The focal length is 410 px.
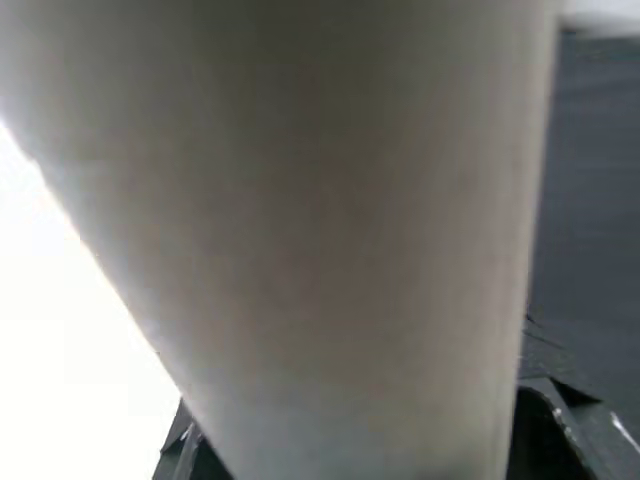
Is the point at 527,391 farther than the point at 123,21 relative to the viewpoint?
Yes

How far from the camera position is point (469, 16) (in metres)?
0.04

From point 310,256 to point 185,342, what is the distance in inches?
0.93

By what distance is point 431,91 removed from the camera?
0.04 metres

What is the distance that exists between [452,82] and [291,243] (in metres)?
0.03

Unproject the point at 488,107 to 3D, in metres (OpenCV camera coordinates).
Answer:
(0.020, -0.015, 0.048)

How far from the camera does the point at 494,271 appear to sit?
2.22 inches

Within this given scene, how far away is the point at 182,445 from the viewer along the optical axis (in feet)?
0.22

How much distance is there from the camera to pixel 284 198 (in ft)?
0.15

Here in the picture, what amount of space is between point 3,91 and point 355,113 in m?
0.04

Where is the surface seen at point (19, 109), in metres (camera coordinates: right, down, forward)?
(-0.035, -0.015, 0.047)

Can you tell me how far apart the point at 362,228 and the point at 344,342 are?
0.64 inches

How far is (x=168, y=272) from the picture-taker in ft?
0.17

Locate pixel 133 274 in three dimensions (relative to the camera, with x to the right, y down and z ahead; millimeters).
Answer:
(-25, 5, 53)

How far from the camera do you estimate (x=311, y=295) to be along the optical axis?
50 mm

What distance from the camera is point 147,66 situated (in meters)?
0.04

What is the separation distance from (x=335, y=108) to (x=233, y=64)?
0.037 feet

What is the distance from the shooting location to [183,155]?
0.145 feet
